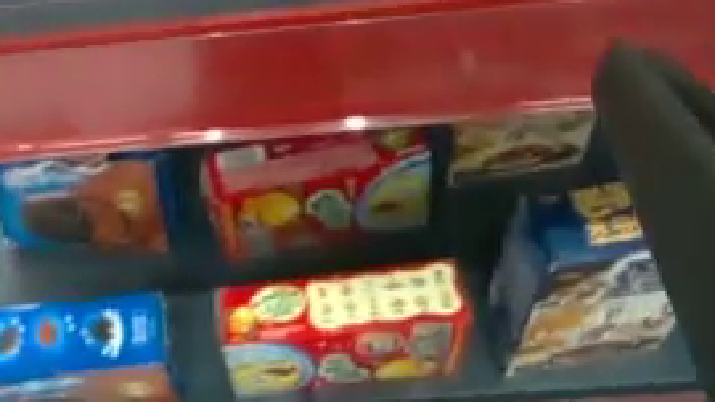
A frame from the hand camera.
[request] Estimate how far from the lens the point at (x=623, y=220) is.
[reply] 19.4 in
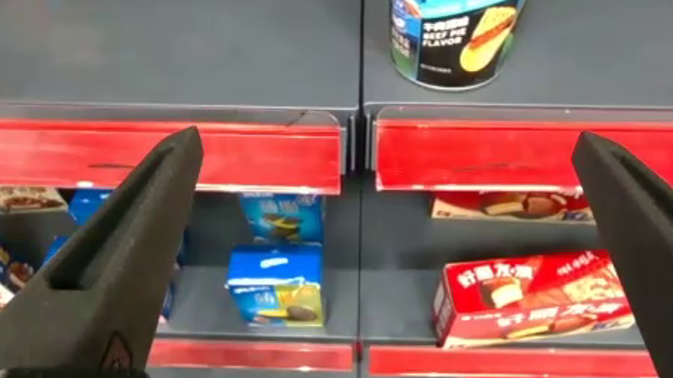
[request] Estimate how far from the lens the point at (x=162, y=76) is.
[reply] 10.7 in
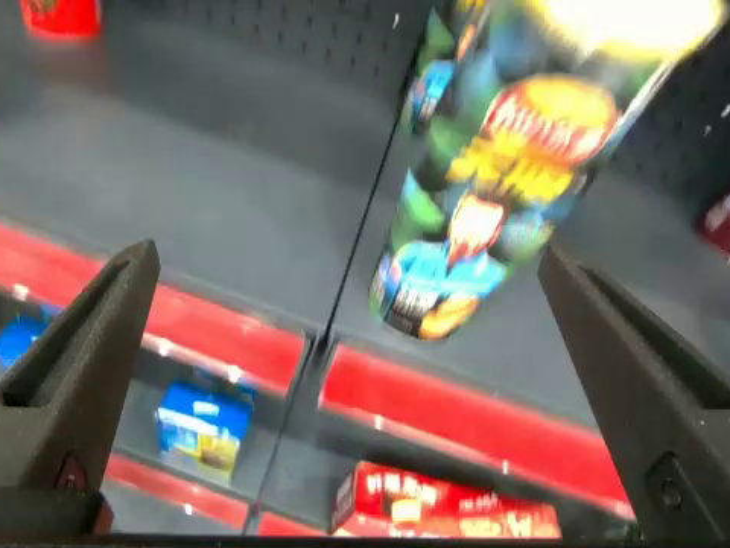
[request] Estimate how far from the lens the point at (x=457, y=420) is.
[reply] 11.9 in
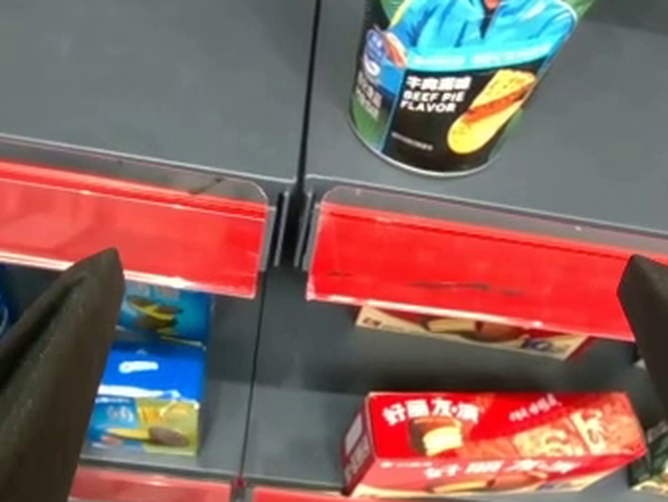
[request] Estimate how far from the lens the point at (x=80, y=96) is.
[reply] 9.7 in
